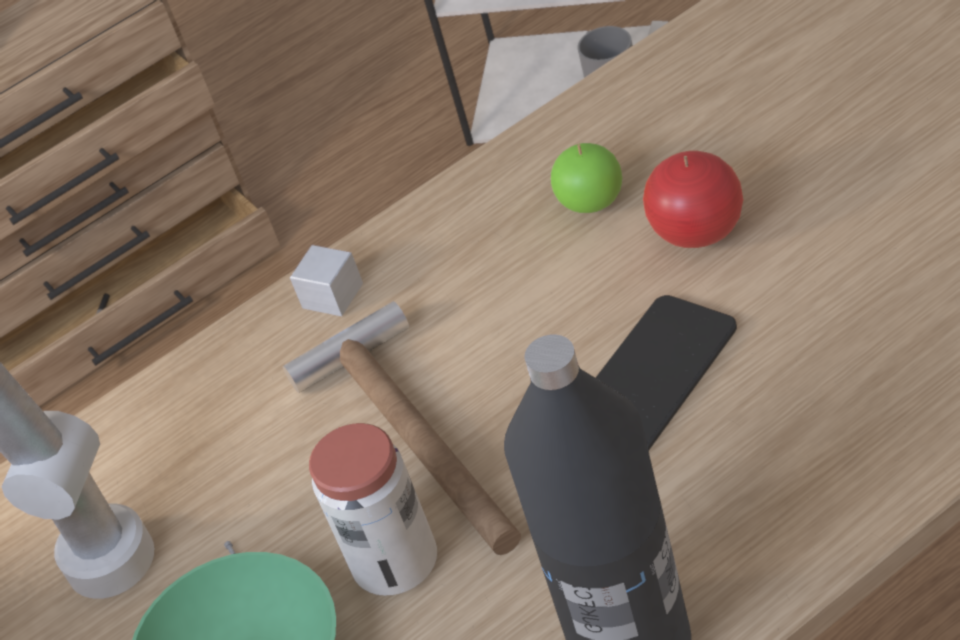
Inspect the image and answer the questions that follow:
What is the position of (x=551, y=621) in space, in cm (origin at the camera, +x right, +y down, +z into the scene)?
(5.2, 22.0, 131.2)

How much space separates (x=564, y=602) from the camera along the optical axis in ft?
3.927

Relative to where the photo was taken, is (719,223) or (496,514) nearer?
(496,514)

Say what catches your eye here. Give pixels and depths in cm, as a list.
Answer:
- jar [372,508]: 127.9 cm
- block [326,280]: 155.3 cm

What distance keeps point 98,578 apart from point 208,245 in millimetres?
1291

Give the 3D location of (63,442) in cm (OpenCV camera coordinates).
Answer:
(-30.9, 9.1, 133.4)

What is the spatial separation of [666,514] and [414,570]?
194 millimetres

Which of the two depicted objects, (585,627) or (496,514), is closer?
(585,627)

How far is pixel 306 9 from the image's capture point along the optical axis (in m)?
3.152

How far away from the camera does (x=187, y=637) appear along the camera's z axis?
1.354 meters

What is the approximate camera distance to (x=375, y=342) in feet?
5.013

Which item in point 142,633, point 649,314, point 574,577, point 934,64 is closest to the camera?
point 574,577

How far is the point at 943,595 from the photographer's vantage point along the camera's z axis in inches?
81.69

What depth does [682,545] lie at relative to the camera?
1.333 m

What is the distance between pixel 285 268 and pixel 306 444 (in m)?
1.241

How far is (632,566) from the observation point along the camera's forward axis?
1157 millimetres

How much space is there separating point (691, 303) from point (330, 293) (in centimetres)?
31.3

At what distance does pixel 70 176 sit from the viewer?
2472 mm
